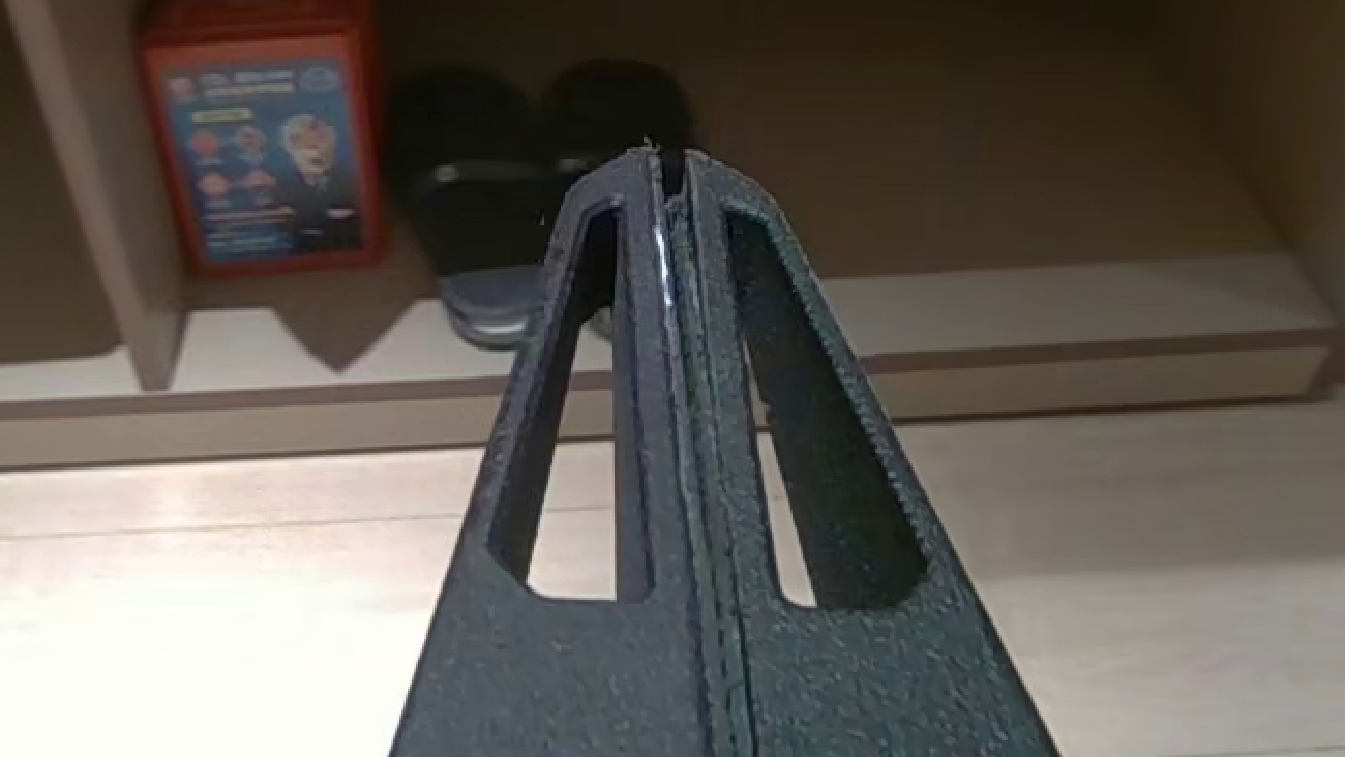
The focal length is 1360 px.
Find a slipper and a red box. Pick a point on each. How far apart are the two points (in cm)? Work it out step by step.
Slipper: at (466, 145), depth: about 99.5 cm
Red box: at (263, 38), depth: about 83.9 cm
Gap in the image plane: about 12.8 cm
Depth gap = 99.5 - 83.9 = 15.6 cm
Distance = sqrt(gap in the image plane^2 + depth gap^2) = sqrt(12.8^2 + 15.6^2) = 20.2 cm
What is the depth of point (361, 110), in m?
0.878
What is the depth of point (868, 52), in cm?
112.0
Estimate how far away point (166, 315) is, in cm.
89.7
